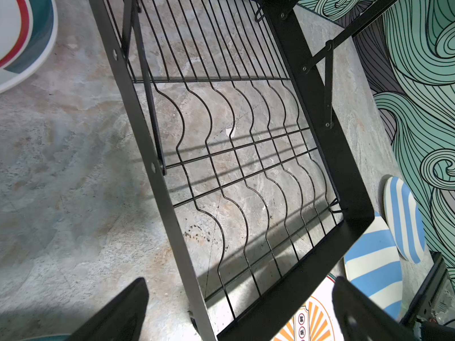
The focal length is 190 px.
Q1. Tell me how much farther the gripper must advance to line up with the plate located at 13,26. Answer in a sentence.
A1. The axial distance from the jaws to the plate located at 13,26 is 0.140 metres.

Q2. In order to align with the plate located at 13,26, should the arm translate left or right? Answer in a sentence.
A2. To center on the plate located at 13,26, the arm must translate left.

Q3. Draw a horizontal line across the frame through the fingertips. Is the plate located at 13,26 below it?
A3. No.

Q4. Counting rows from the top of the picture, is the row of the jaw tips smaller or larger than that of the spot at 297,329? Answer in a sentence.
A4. The row number is smaller for the jaw tips.

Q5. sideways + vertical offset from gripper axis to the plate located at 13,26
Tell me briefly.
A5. Go 0.196 metres left and 0.121 metres up.

